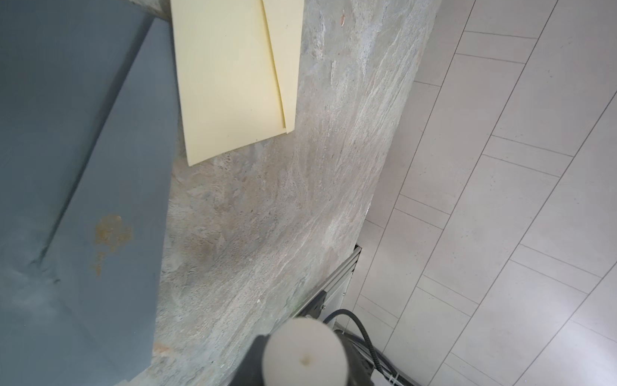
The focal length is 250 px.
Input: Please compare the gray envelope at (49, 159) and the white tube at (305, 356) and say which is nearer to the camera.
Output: the white tube
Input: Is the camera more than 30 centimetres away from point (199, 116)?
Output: no
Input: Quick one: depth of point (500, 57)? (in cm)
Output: 50.8 centimetres
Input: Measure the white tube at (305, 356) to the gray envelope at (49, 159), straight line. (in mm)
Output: 125 millimetres
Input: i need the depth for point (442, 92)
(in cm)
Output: 56.4 centimetres
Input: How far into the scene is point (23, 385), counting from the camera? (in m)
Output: 0.118 metres
